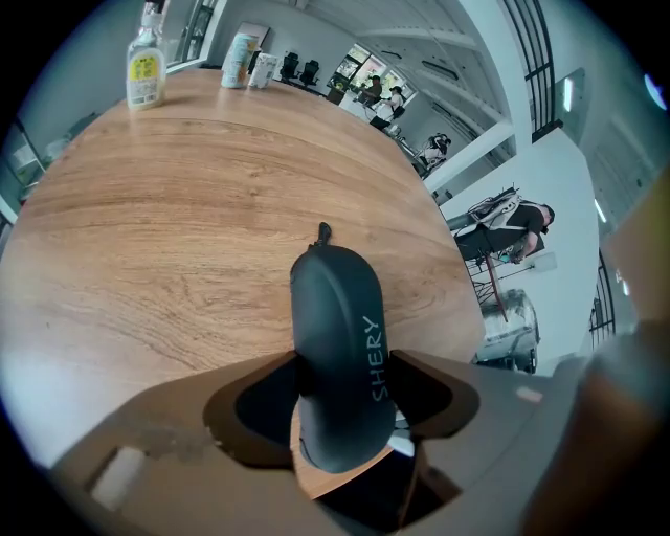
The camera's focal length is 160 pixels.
the spot at (448, 186) depth (from camera) - 362 cm
the spot at (271, 363) depth (from camera) - 9 cm
the spot at (265, 298) depth (from camera) - 12 cm
the spot at (202, 292) depth (from camera) - 9 cm
the spot at (282, 402) depth (from camera) - 8 cm
the spot at (349, 244) depth (from camera) - 19 cm
